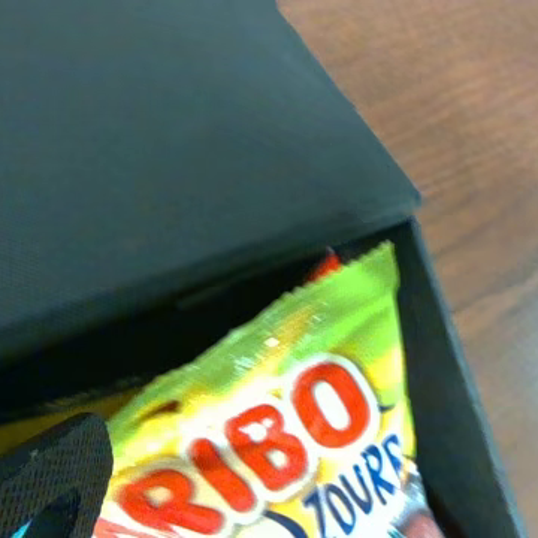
Query: How much should the hand move in the plane at right angles to the fingers to point right at the lid near (111, 147), in cm? Reply in plain English.
Result: About 5.7 centimetres to the left and 4.5 centimetres up.
Query: Should you shift left or right to be lined up with the gummy bag near (263, 440)? Reply in plain English.
Result: That's left.
Query: How far in front of the tool tip does the gummy bag near (263, 440) sit along the approach axis, ignoring sideways offset, in cm? Reply in plain English.
Result: The gummy bag near (263, 440): 1.8 centimetres.
Query: What's the along-axis gap between the gripper tips and the lid near (111, 147), in cm? Reply in plain English.
Result: 5.9 centimetres.
